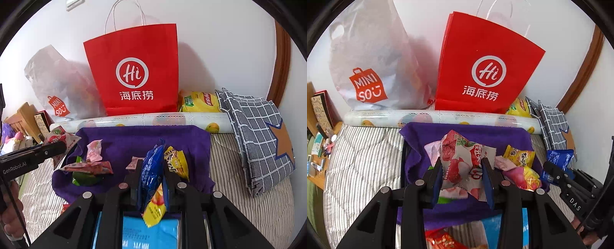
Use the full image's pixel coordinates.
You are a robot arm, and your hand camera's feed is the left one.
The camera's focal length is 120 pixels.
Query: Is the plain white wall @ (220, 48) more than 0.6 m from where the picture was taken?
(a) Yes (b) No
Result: b
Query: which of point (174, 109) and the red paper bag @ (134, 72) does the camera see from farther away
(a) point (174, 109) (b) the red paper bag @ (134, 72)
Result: a
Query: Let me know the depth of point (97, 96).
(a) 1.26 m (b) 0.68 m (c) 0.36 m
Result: c
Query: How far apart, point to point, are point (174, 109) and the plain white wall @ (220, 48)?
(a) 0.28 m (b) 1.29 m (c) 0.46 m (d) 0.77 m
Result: a
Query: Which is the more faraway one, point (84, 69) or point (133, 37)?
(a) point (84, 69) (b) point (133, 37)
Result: a
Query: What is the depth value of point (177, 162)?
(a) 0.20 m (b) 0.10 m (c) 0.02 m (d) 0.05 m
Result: a
